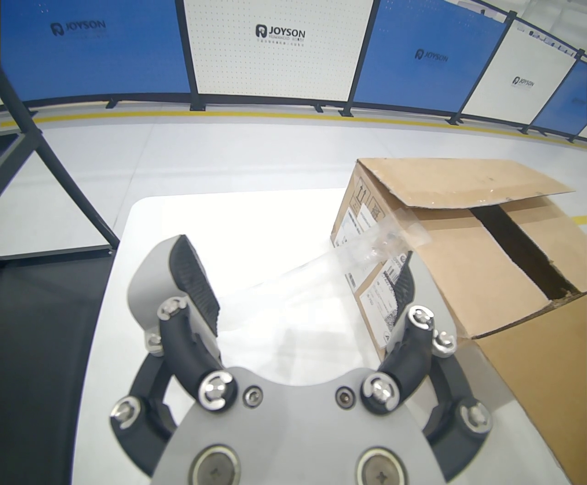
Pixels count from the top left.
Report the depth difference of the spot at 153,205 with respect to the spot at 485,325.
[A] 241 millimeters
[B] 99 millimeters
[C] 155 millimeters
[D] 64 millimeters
[A]
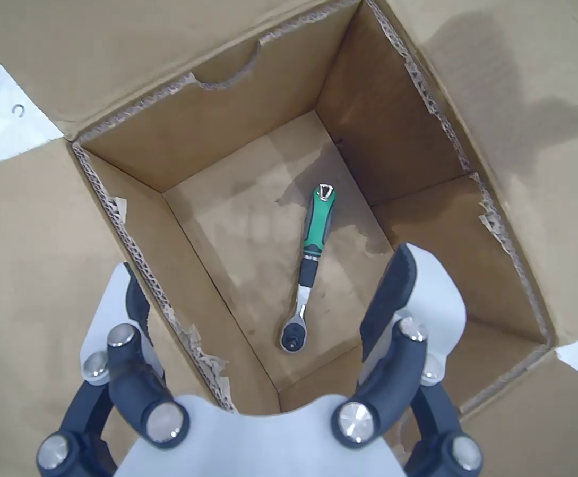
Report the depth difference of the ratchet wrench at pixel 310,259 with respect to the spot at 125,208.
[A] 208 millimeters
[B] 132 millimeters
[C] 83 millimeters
[B]
